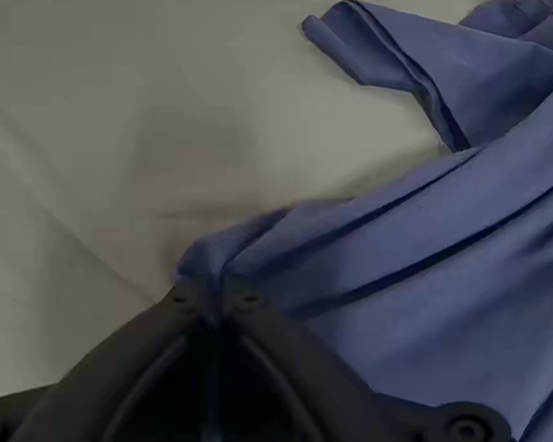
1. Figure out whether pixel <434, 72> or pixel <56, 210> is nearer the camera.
Pixel <56, 210>.
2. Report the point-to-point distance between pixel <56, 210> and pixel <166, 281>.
It comes to 0.048 m.
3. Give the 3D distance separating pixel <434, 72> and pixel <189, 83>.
That's roughly 0.116 m.
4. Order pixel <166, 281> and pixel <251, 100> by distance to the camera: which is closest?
I'd say pixel <166, 281>.
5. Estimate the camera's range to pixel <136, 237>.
Maybe 0.120 m.
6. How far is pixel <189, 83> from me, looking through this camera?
It's 0.139 m away.
